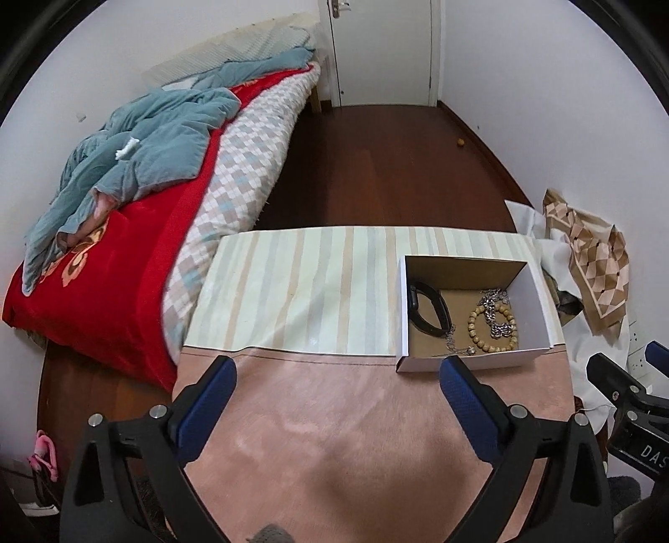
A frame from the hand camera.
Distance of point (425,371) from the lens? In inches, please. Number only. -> 11
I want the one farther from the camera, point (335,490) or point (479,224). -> point (479,224)
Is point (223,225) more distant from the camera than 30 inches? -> No
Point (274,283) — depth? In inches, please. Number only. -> 15
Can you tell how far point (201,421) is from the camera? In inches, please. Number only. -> 3
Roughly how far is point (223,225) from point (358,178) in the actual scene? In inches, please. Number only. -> 37
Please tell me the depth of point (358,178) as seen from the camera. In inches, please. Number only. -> 48
